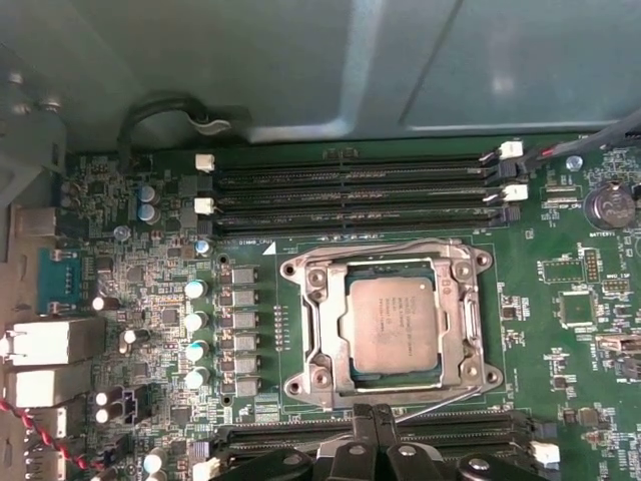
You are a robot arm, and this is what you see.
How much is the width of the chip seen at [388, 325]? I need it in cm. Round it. That'd be about 4 centimetres.
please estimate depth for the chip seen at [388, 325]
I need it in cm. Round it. It's roughly 18 centimetres from the lens.
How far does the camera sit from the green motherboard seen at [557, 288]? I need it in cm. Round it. It's about 19 centimetres away.
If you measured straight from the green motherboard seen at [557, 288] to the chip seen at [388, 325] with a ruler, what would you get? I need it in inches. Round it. Around 3 inches.
